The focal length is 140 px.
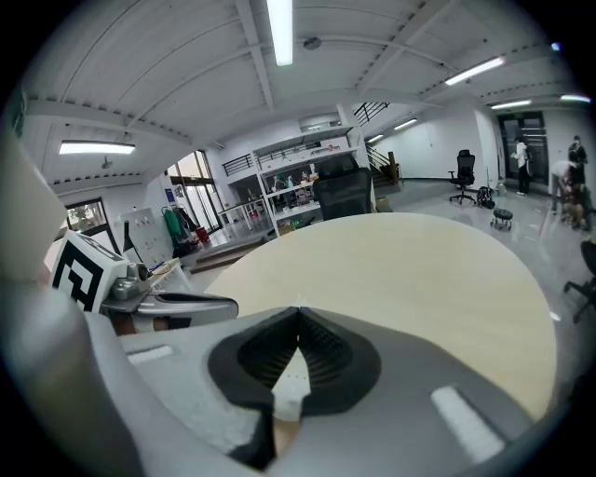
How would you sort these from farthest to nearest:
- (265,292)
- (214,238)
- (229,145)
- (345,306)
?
(229,145)
(214,238)
(265,292)
(345,306)

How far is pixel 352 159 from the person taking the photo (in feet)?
3.360

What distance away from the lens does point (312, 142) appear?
8.210ft

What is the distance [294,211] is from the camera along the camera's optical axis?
8.146ft

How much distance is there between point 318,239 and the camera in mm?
629

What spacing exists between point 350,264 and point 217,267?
120.14 inches

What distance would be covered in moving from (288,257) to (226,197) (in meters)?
6.084

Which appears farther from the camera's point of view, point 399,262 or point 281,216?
point 281,216

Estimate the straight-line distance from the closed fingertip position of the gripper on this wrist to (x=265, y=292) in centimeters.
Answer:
30.9

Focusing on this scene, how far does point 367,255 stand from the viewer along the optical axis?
41.0 centimetres

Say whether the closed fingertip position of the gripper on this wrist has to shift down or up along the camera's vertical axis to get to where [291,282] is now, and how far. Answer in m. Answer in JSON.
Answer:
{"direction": "down", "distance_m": 0.080}

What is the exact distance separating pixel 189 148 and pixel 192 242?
270.9 cm

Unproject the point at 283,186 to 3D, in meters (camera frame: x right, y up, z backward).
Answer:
(-0.327, 0.950, -2.532)

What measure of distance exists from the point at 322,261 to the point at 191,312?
0.391 meters

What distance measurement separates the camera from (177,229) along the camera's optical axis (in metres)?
3.109

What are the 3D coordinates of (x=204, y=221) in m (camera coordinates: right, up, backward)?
(-4.005, 0.666, -5.122)

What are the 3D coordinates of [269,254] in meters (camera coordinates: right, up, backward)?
(-0.140, -0.078, -0.612)

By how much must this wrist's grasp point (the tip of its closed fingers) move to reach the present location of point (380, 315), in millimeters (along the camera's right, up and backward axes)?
(154, -92, -113)

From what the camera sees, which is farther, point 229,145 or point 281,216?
point 229,145

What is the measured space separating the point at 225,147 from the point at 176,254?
14.851ft

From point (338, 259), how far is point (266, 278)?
0.243 meters

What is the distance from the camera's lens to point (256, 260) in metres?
0.592

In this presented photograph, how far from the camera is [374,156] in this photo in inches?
181.89

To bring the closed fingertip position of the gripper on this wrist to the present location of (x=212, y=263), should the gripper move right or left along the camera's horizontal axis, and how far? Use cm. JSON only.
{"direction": "left", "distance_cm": 190.5}

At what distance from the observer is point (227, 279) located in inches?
19.40

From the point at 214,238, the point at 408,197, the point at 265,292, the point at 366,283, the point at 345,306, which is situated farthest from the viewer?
the point at 214,238
